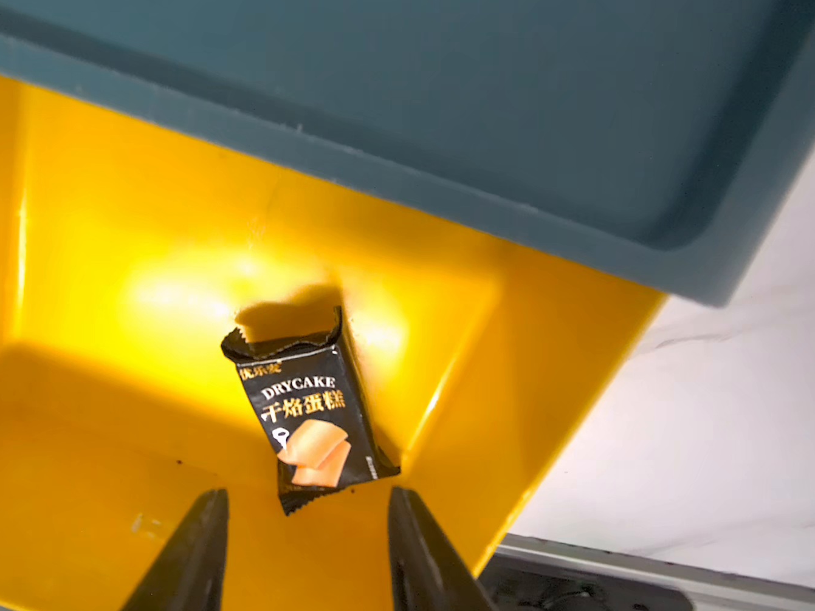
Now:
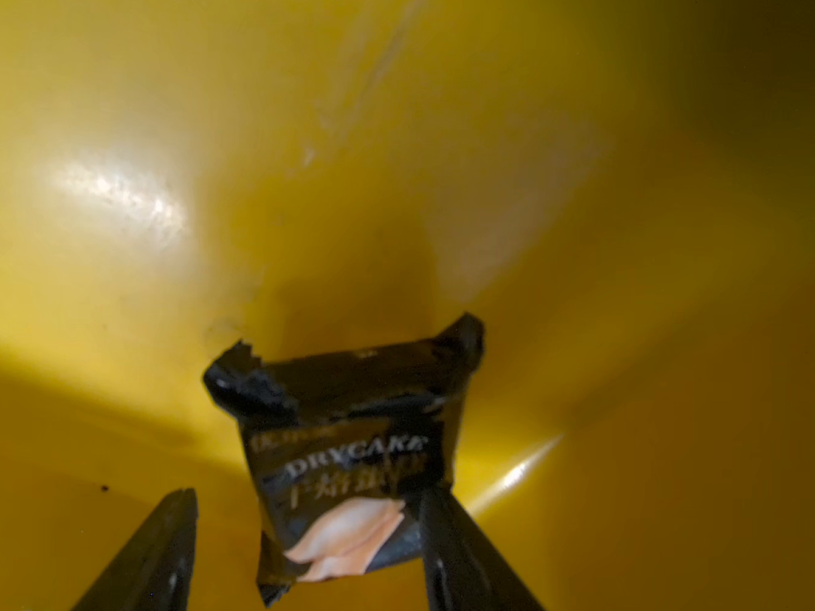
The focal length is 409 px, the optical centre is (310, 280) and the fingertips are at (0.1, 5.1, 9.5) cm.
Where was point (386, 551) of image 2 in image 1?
[348, 470]
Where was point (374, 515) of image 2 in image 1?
[327, 436]
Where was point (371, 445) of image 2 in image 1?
[304, 381]
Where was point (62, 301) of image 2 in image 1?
[156, 340]
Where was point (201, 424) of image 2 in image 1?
[224, 407]
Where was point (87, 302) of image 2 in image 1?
[168, 339]
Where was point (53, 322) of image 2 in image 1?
[152, 354]
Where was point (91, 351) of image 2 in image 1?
[165, 368]
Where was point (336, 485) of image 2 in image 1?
[294, 407]
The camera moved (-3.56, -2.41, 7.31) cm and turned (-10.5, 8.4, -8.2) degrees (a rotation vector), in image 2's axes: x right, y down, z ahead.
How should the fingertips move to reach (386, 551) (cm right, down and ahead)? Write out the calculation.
Same point in image 1: (348, 470)
Lens distortion: small
Corrected for the turn = (348, 470) rotated by (10.5, -8.4, 8.2) degrees = (267, 385)
Disparity in y = 385 - 551 = -166 px
Pixels from centre = 385 - 280 = 105 px
Depth = (focal length * move down - pixels from centre * move ahead) / disparity = (409 * (-2.41) - 105 * 7.31) / (-166) = (-985.69 - 767.55) / (-166) = -1753.24 / (-166) = 10.6 cm
Right of the camera ≈ 2.0 cm
Down from the camera ≈ 6.6 cm
From the fingertips = (right, down, depth) - fingertips = (2.0, 6.6, 10.6) - (0.1, 5.1, 9.5) = (1.9, 1.5, 1.1) cm
Is that point where the fingertips would close? maybe
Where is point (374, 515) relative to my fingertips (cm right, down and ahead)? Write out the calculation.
Same point in image 1: (327, 436)
Lens distortion: small
Corrected for the turn = (327, 436) rotated by (10.5, -8.4, 8.2) degrees = (251, 353)
Disparity in y = 353 - 515 = -162 px
Pixels from centre = 353 - 280 = 73 px
Depth = (focal length * move down - pixels from centre * move ahead) / disparity = (409 * (-2.41) - 73 * 7.31) / (-162) = (-985.69 - 533.63) / (-162) = -1519.32 / (-162) = 9.4 cm
Right of the camera ≈ 1.5 cm
Down from the camera ≈ 5.1 cm
From the fingertips = (right, down, depth) - fingertips = (1.5, 5.1, 9.4) - (0.1, 5.1, 9.5) = (1.4, 0.0, -0.1) cm
Is that point where the fingertips would close? yes
